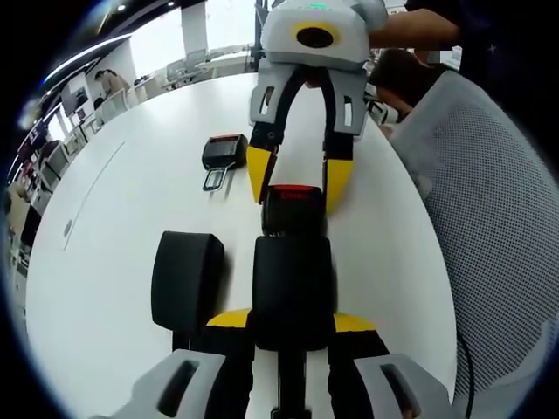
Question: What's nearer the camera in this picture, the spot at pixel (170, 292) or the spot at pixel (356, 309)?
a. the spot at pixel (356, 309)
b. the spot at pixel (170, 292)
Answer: b. the spot at pixel (170, 292)

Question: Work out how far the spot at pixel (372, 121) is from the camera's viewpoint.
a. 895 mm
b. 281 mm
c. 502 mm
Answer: b. 281 mm

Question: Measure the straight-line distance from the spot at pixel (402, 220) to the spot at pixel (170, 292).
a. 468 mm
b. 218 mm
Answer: b. 218 mm

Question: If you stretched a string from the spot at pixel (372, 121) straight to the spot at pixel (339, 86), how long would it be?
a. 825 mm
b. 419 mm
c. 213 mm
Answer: c. 213 mm

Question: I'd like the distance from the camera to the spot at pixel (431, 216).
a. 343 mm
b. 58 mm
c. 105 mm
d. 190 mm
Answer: d. 190 mm

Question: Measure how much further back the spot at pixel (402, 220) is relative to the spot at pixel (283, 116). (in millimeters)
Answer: 24 mm

